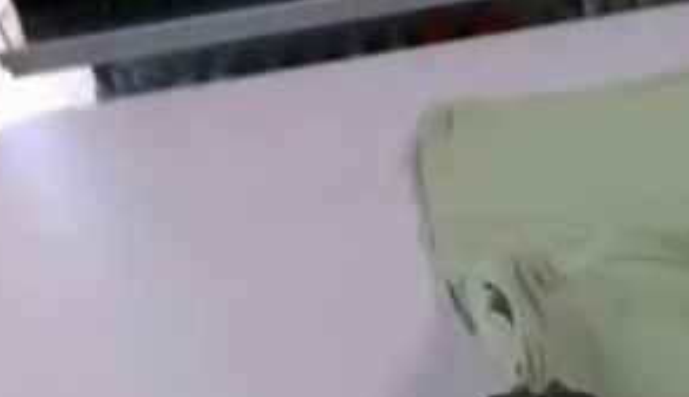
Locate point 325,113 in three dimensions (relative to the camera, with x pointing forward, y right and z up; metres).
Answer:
(0.562, -0.011, 0.060)

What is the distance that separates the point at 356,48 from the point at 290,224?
996mm

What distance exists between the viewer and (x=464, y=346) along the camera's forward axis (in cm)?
31.8

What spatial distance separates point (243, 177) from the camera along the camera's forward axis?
1.648 ft

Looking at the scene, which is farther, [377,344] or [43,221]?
[43,221]

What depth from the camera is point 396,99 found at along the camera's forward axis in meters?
0.557

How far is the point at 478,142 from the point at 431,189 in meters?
0.051

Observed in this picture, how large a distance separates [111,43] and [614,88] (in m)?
0.895

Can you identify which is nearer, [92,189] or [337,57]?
[92,189]

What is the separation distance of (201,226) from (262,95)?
187mm

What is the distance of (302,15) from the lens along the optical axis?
3.791 feet

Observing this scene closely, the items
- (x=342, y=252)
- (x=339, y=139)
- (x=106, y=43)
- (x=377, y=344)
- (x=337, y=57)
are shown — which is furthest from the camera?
(x=337, y=57)

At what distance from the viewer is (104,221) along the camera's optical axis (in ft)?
1.606

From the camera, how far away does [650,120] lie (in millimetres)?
428

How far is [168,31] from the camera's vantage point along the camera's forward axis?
117.8 cm

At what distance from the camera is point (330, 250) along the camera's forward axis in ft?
1.332

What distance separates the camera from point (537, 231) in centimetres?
36.3

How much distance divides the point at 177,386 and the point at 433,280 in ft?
0.391

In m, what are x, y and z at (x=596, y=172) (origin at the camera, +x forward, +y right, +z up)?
(0.399, 0.135, 0.014)

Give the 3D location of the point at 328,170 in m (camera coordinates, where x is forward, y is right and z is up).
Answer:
(0.487, -0.008, 0.017)

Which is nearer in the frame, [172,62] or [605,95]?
[605,95]

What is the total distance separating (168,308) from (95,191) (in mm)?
164

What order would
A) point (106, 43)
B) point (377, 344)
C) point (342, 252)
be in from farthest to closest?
point (106, 43), point (342, 252), point (377, 344)
